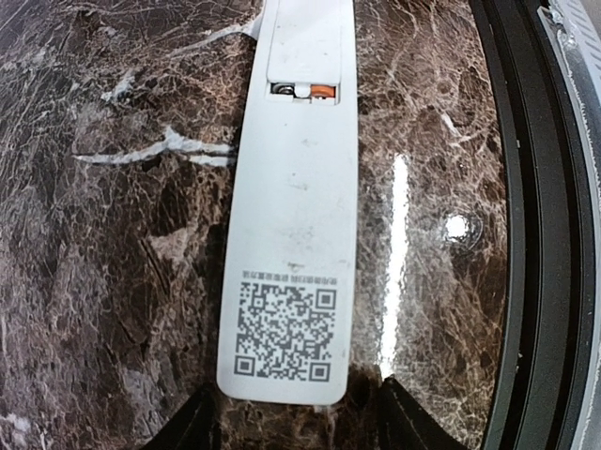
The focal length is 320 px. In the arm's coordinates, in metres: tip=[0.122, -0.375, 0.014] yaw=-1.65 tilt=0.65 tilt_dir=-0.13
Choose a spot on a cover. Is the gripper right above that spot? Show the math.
Cover: pixel (304, 43)
Where the gripper would land: (300, 396)
Offset right in the image ≈ 0.004 m
Offset up in the image ≈ 0.115 m
Image right, in the arm's axes = (cos(yaw), sin(yaw)) = (cos(-1.65), sin(-1.65)) = (-0.079, -0.997)
Image up, in the arm's axes = (-sin(yaw), cos(yaw)) = (0.997, -0.079)
Move = offset right · image right + offset up · image up = 0.004 · (-0.079, -0.997) + 0.115 · (0.997, -0.079) = (0.114, -0.013) m
Goal = tip + move = (0.122, -0.375) + (0.114, -0.013) = (0.236, -0.388) m
Length of the move = √(0.114² + (-0.013)²) = 0.115 m
Lined up (within 0.02 m)? 0.115 ≥ 0.02, so no
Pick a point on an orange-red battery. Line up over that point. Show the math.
Orange-red battery: pixel (320, 90)
Where the gripper would land: (300, 396)
Offset right in the image ≈ 0.009 m
Offset up in the image ≈ 0.094 m
Image right, in the arm's axes = (cos(yaw), sin(yaw)) = (cos(-1.65), sin(-1.65)) = (-0.079, -0.997)
Image up, in the arm's axes = (-sin(yaw), cos(yaw)) = (0.997, -0.079)
Move = offset right · image right + offset up · image up = 0.009 · (-0.079, -0.997) + 0.094 · (0.997, -0.079) = (0.093, -0.016) m
Goal = tip + move = (0.122, -0.375) + (0.093, -0.016) = (0.215, -0.391) m
Length of the move = √(0.093² + (-0.016)²) = 0.094 m
Already lined up (within 0.02 m)? 0.094 ≥ 0.02, so no
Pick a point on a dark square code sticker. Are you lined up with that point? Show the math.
Dark square code sticker: pixel (284, 330)
Where the gripper would land: (300, 396)
Offset right in the image ≈ -0.004 m
Offset up in the image ≈ 0.024 m
Image right, in the arm's axes = (cos(yaw), sin(yaw)) = (cos(-1.65), sin(-1.65)) = (-0.079, -0.997)
Image up, in the arm's axes = (-sin(yaw), cos(yaw)) = (0.997, -0.079)
Move = offset right · image right + offset up · image up = -0.004 · (-0.079, -0.997) + 0.024 · (0.997, -0.079) = (0.024, 0.002) m
Goal = tip + move = (0.122, -0.375) + (0.024, 0.002) = (0.146, -0.373) m
Length of the move = √(0.024² + 0.002²) = 0.024 m
Lined up (within 0.02 m)? 0.024 ≥ 0.02, so no
